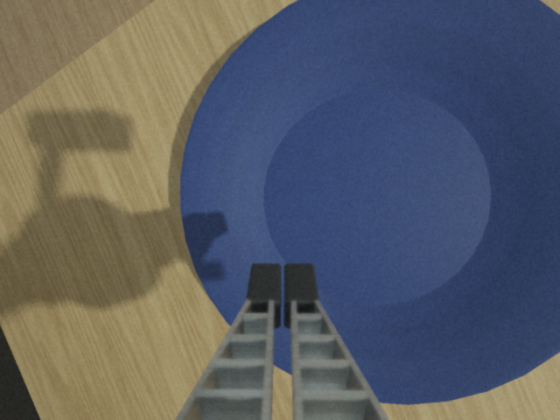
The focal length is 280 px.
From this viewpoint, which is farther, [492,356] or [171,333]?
[171,333]

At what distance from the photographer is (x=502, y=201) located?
0.15 m

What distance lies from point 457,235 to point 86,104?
26.8 cm

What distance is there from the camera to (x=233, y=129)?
0.554 feet

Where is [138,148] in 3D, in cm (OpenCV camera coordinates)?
(-10.3, -4.5, 20.4)

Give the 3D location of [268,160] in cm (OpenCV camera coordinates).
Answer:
(-0.7, -3.1, 17.6)

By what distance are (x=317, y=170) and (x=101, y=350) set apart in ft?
0.77

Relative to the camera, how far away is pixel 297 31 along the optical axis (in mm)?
149

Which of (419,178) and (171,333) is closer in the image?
(419,178)

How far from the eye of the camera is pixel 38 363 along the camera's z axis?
256 millimetres

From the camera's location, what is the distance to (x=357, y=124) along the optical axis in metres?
0.16

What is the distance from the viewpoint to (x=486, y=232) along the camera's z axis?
151 millimetres

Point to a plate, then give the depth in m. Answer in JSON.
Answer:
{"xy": [391, 184], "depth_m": 0.161}

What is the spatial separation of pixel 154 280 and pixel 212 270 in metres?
0.07

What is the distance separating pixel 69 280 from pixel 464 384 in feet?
0.95

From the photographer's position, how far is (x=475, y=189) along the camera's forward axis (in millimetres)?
151

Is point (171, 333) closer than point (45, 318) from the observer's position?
Yes

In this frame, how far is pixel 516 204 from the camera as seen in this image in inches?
5.65
